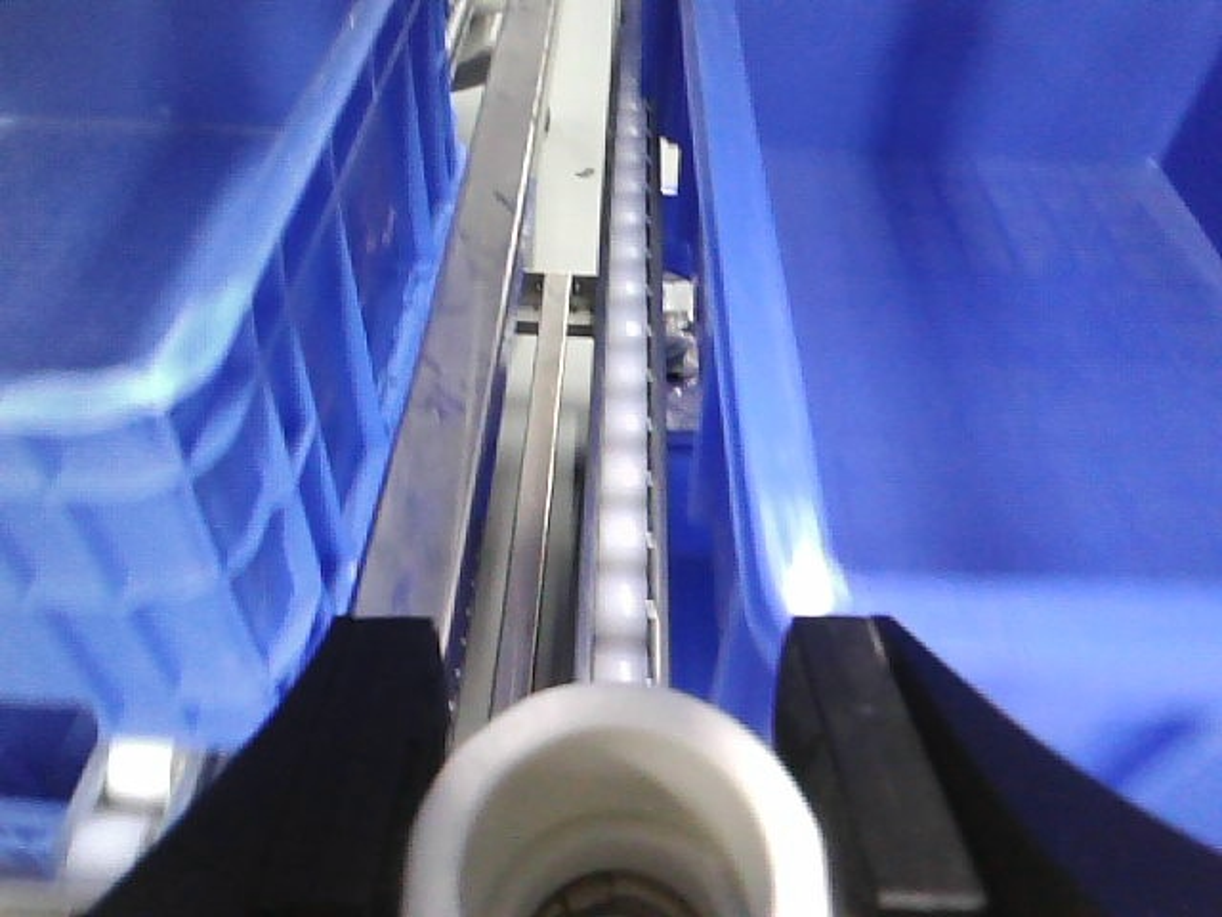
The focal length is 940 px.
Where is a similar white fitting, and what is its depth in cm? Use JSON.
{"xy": [621, 803], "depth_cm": 9.4}
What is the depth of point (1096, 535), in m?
0.409
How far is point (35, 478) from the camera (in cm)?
22.2
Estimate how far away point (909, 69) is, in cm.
54.3
